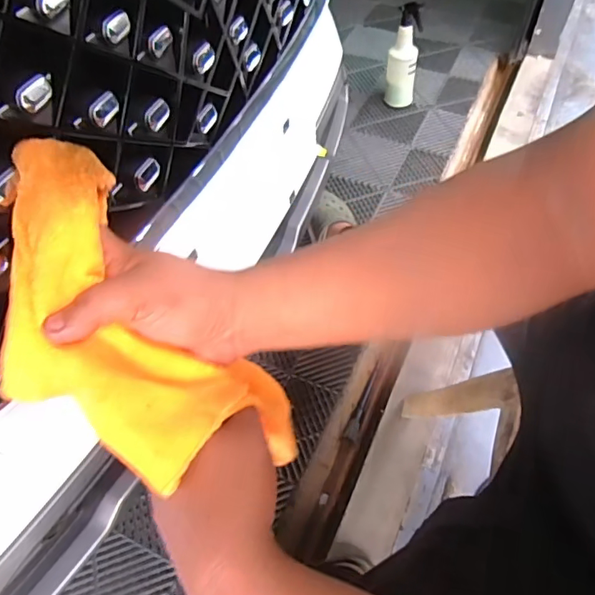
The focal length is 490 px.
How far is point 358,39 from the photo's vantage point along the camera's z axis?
5.942 ft

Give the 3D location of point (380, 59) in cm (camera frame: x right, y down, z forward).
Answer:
(29.6, -84.9, 175.4)

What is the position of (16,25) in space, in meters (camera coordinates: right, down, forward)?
(-0.151, -0.146, 0.269)

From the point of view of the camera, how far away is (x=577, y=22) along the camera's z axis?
6.292ft

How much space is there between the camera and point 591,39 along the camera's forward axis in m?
1.858

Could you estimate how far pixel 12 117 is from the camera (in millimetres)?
291

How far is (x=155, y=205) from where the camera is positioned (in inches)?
18.34

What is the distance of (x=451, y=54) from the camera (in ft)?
5.862

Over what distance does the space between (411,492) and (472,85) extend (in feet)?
4.498

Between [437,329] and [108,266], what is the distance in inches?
8.90

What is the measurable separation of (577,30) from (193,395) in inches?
87.30

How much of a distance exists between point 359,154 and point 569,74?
949mm

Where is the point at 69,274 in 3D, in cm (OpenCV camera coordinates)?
(-13.6, -1.4, 29.6)

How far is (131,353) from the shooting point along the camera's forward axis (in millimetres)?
313

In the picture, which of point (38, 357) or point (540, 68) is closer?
point (38, 357)

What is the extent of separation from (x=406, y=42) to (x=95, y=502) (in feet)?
4.587

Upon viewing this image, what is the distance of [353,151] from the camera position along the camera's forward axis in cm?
142.5

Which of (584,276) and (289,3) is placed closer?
(584,276)

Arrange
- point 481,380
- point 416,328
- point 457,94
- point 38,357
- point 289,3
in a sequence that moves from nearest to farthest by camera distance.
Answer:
point 38,357 → point 416,328 → point 289,3 → point 481,380 → point 457,94

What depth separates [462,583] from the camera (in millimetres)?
331

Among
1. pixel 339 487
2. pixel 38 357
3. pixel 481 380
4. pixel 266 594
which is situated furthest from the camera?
pixel 339 487

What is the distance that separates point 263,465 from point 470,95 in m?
1.622

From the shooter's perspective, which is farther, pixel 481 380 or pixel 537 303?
pixel 481 380
